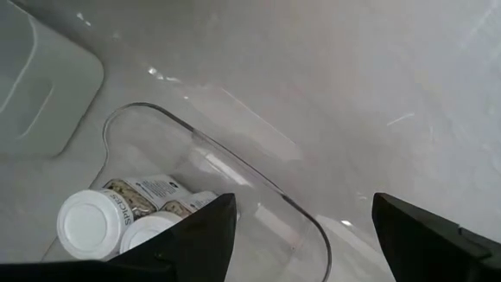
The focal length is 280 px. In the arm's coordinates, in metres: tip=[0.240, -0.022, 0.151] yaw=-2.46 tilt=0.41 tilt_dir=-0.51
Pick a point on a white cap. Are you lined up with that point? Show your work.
White cap: pixel (95, 216)
Spot straight below the gripper: (318, 179)
Error right in the picture ≈ -0.136 m
Error up in the picture ≈ -0.018 m
Picture right, in the arm's axes = (cos(yaw), sin(yaw)) = (cos(-2.46), sin(-2.46)) = (-0.777, -0.630)
Picture up, in the arm's axes = (-sin(yaw), cos(yaw)) = (0.630, -0.777)
Move = error right · picture right + error up · picture up = -0.136 · (-0.777, -0.630) + (-0.018) · (0.630, -0.777) = (0.094, 0.100) m
New position = tip + move = (0.240, -0.022) + (0.094, 0.100) = (0.334, 0.078) m
Distance to move = √(0.094² + 0.100²) = 0.137 m
Lined up (within 0.02 m)? 0.137 ≥ 0.02, so no
